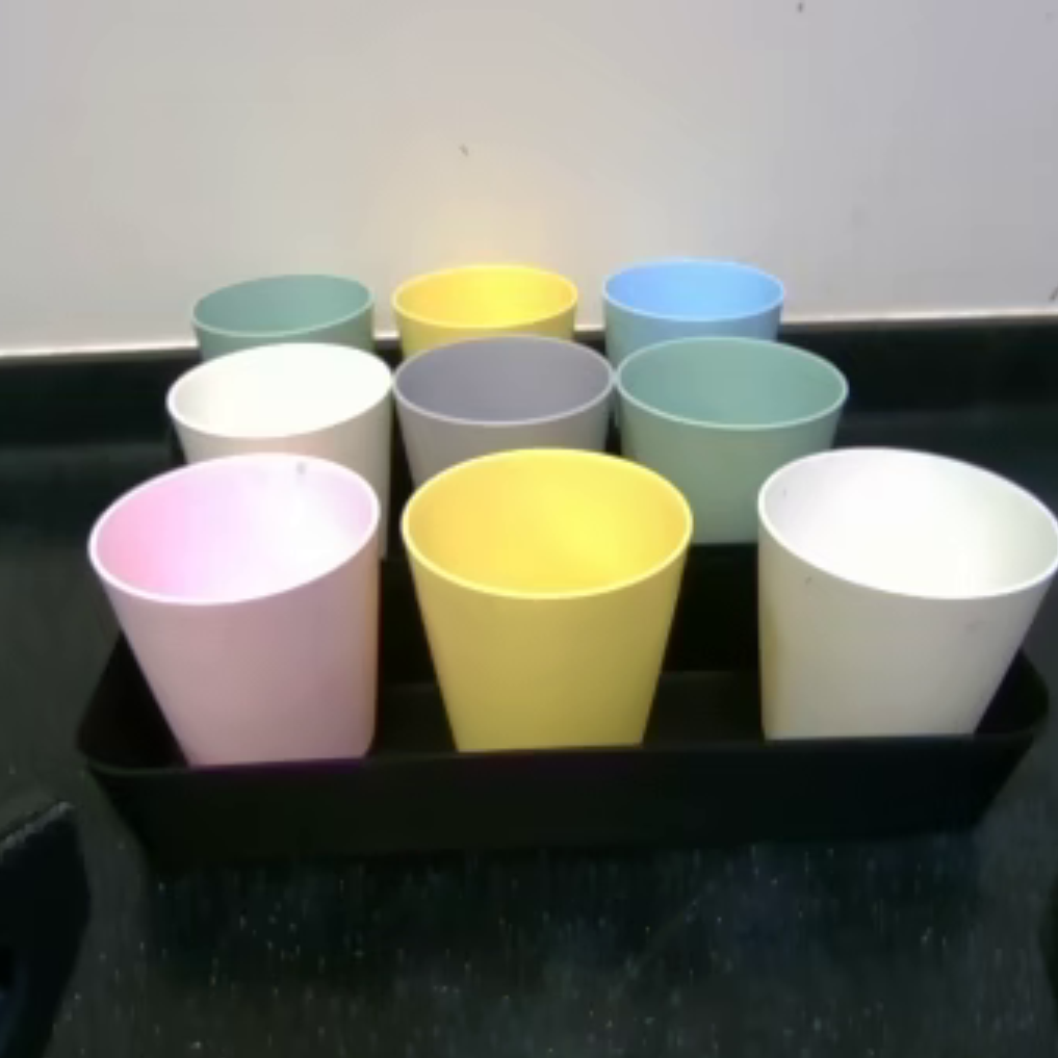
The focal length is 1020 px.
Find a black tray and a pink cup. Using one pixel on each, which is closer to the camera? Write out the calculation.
Black tray: pixel (566, 794), depth ≈ 26.7 cm
Pink cup: pixel (244, 610), depth ≈ 24.0 cm
Comparison: 24.0 < 26.7
Closer to the camera: pink cup
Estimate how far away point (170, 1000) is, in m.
0.252
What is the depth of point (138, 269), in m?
0.496
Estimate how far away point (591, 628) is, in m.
0.248
